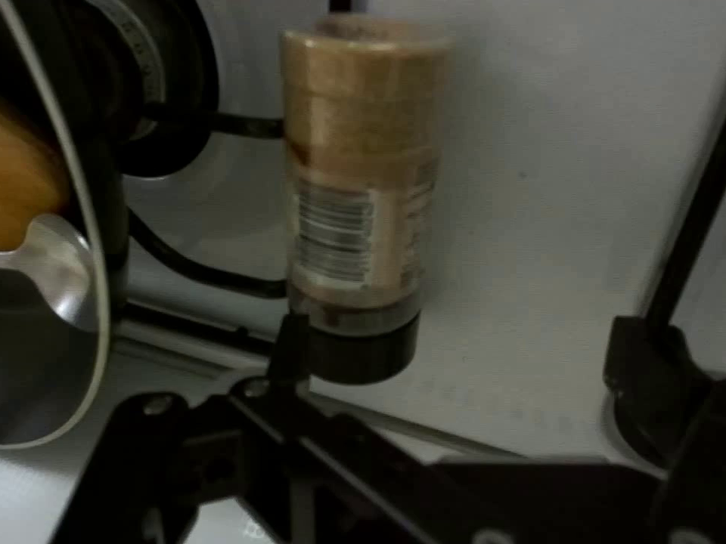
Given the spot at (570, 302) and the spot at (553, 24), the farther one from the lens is the spot at (570, 302).
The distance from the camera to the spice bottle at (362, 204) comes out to 15.5cm.
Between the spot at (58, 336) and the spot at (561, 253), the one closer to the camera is the spot at (561, 253).
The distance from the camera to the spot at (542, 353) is 20.8cm.
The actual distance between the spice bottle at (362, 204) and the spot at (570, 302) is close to 8.6cm.
